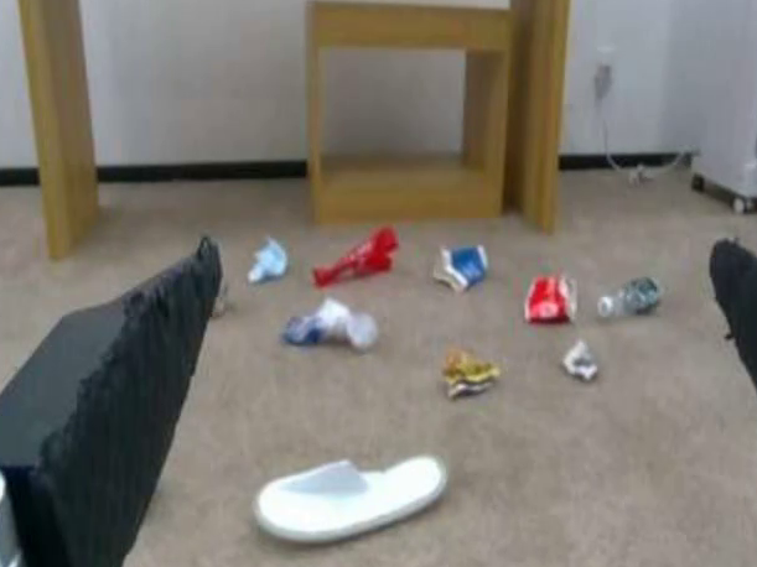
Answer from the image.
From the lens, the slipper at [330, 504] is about 0.763 m away.
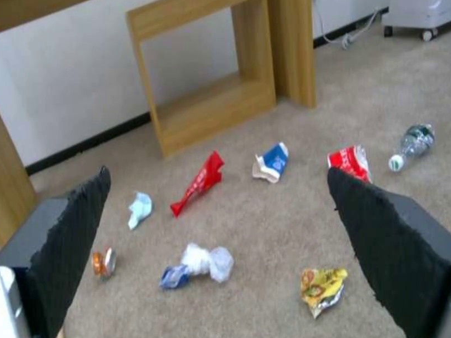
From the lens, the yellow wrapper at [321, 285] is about 0.533 m away.
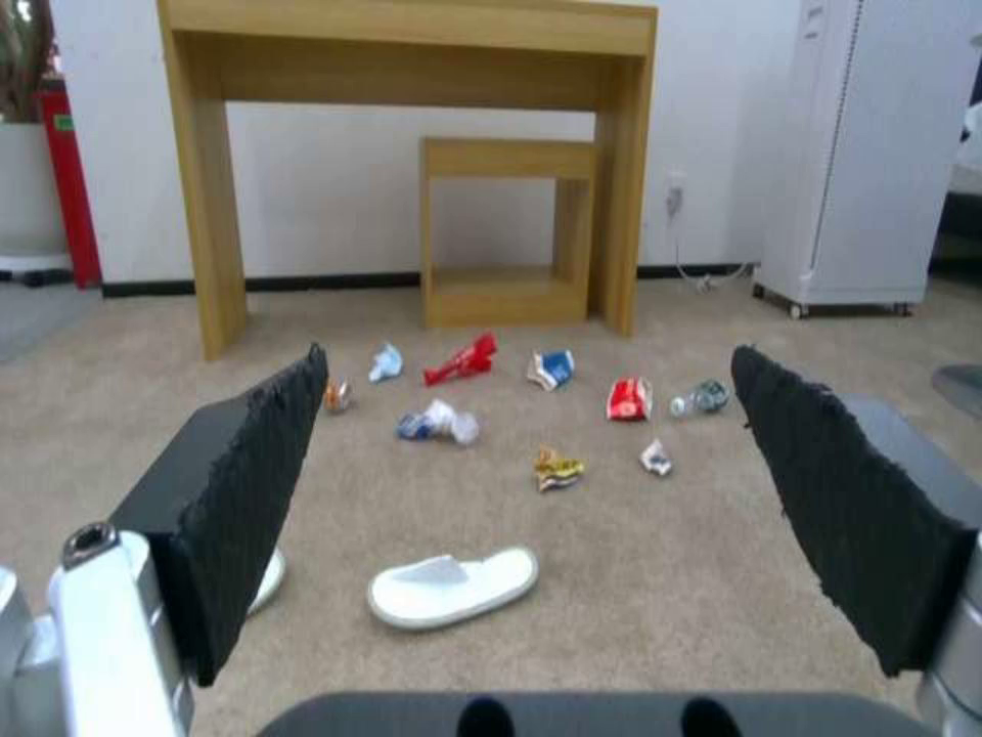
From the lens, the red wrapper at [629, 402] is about 1.194 m away.
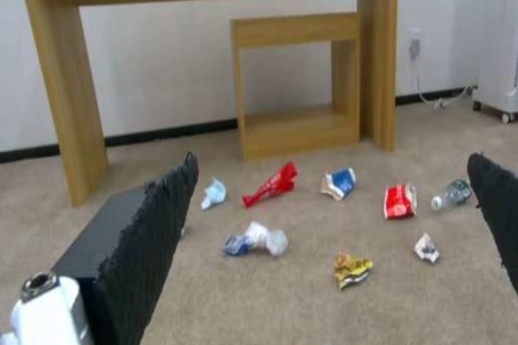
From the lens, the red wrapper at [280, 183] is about 1.213 m away.
